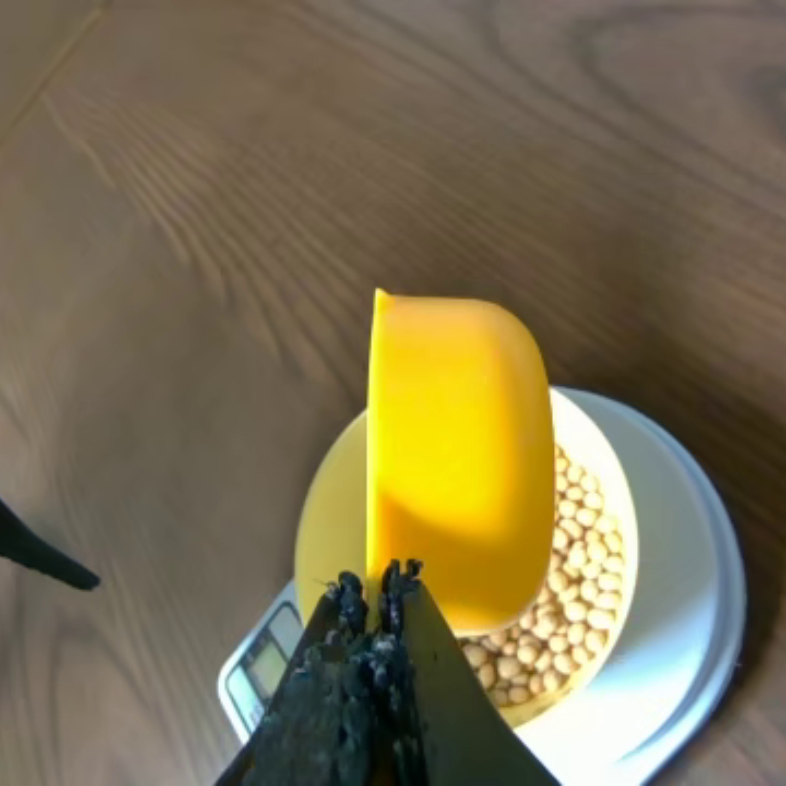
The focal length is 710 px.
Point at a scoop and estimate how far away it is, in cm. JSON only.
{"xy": [459, 424], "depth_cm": 11.3}
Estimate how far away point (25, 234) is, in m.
0.678
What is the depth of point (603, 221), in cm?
33.9
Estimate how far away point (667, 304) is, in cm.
30.6
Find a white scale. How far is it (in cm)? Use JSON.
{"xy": [610, 734], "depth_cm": 22.5}
